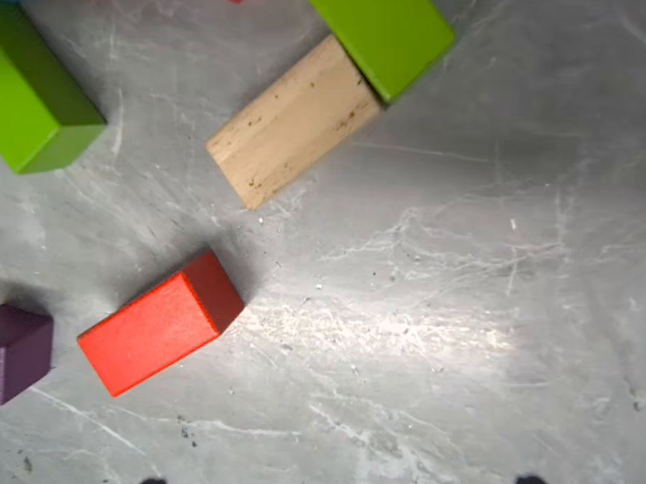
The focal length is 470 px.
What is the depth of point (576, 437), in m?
0.203
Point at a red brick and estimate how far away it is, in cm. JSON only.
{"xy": [177, 318], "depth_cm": 19.1}
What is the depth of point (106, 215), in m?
0.220
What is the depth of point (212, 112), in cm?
20.1
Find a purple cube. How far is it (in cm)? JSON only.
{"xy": [3, 341], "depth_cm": 21.3}
